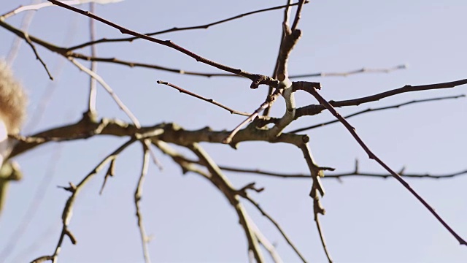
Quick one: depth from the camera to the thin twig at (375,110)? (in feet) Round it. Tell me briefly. Depth: 5 ft.
